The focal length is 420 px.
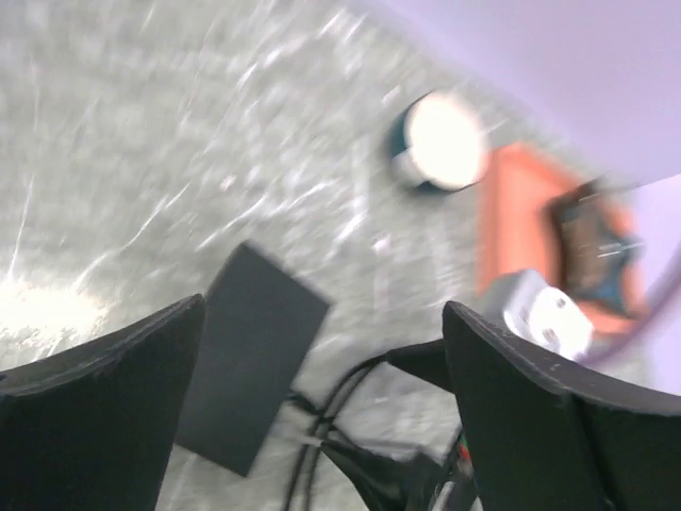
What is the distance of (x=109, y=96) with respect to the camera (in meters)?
0.341

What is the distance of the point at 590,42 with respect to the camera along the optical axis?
0.548 meters

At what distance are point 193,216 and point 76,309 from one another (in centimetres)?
11.4

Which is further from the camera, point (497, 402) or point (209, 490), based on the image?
point (209, 490)

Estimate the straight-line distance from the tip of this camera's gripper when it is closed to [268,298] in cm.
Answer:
20.9

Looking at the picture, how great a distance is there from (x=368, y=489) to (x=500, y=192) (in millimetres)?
420

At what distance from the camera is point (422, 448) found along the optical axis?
17.10 inches

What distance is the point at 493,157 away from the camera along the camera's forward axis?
57.7cm

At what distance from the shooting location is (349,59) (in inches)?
19.54

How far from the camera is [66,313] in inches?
11.57

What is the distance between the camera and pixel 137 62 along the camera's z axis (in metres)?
0.360

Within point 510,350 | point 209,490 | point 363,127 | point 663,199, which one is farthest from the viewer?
point 663,199

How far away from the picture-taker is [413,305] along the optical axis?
469mm

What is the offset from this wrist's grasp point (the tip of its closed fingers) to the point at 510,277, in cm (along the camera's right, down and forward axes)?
(8.8, -0.9, 4.9)

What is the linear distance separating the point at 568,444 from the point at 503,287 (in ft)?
0.444

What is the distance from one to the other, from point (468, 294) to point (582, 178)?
410mm

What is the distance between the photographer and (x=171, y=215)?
348mm

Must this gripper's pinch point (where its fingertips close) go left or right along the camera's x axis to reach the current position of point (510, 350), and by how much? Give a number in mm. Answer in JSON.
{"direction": "right", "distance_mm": 45}

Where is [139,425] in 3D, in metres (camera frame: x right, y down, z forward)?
(-0.049, 0.041, 0.102)

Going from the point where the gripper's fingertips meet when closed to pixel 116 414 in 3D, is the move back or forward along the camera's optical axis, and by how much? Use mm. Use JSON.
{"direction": "back", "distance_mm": 58}

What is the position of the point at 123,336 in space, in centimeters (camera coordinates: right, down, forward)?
(-5.3, 1.9, 10.2)

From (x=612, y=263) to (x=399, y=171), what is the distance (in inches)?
16.06

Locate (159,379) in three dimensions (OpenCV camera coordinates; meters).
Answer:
(-0.049, 0.033, 0.112)

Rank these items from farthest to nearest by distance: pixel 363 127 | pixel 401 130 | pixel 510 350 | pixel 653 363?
1. pixel 653 363
2. pixel 363 127
3. pixel 401 130
4. pixel 510 350

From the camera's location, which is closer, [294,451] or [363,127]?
[294,451]

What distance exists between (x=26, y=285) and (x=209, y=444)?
170 millimetres

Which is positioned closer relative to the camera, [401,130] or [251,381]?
[251,381]
